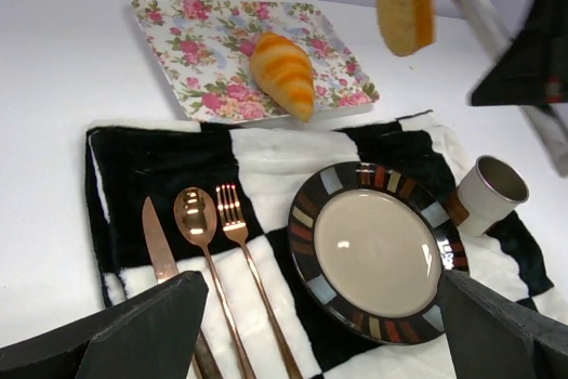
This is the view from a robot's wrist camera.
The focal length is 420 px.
Prompt: What distance along the pointing axis separates the jaws from the copper knife, in centimeters? Reply in plain English.
Response: Only counting the approach direction, the copper knife is forward of the fingertip plane by 4.7 centimetres.

Prompt: If the gripper were to line up with the copper knife, would it shift left or right? Reply in plain English.
Response: To reach the copper knife, the hand has to go left.

